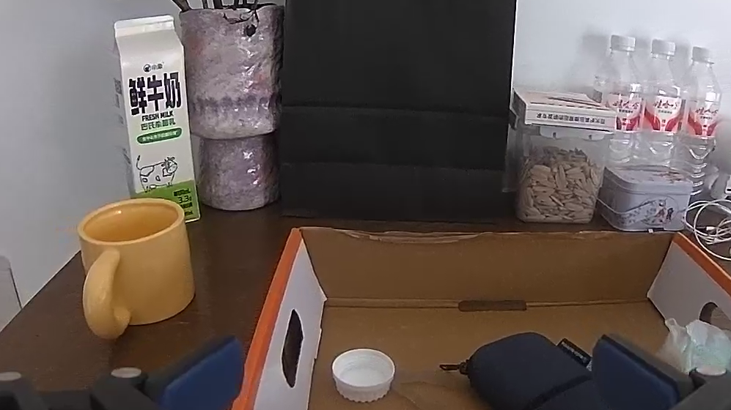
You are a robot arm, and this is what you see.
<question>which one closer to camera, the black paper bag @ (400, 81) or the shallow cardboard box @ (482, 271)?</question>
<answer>That would be the shallow cardboard box.</answer>
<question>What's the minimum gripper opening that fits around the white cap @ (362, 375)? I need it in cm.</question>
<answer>4.1 centimetres</answer>
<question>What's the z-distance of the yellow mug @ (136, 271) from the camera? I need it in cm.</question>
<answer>About 37.9 centimetres from the camera.</answer>
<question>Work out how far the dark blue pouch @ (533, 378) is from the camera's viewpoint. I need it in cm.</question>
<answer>It's about 32.3 centimetres away.</answer>
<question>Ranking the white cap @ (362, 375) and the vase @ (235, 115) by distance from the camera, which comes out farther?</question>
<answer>The vase, it's more distant.</answer>
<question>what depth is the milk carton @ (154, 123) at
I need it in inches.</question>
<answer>21.0 inches or so.</answer>
